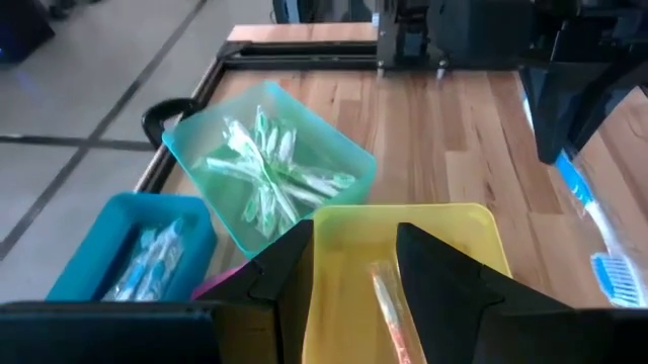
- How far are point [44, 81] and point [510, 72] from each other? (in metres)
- 3.200 m
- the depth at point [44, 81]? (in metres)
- 2.493 m
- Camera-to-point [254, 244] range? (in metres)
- 0.381 m
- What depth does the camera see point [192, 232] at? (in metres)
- 0.383 m
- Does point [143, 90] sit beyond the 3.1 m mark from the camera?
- No
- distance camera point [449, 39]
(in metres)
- 0.182 m
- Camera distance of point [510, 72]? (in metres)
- 0.586 m
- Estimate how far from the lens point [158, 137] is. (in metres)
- 0.556 m
